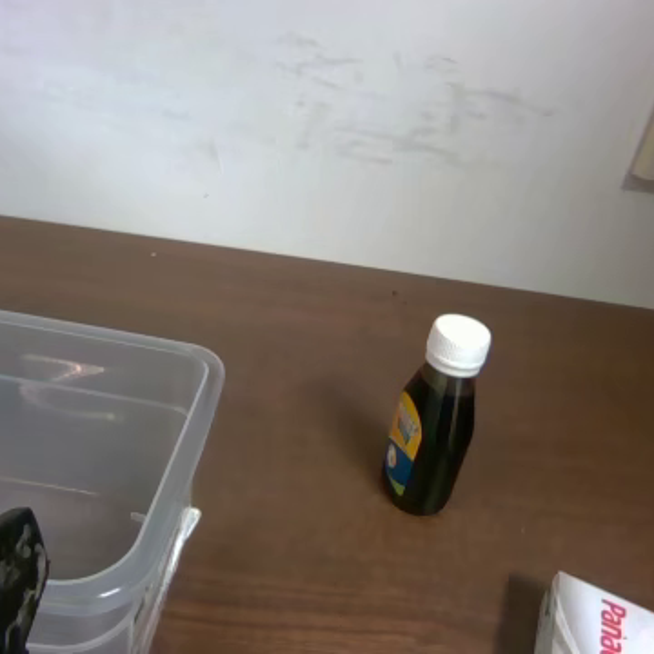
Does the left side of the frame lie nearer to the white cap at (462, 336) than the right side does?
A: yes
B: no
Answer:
B
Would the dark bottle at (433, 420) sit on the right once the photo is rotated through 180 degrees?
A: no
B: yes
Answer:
A
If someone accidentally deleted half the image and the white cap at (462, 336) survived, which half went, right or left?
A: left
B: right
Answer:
A
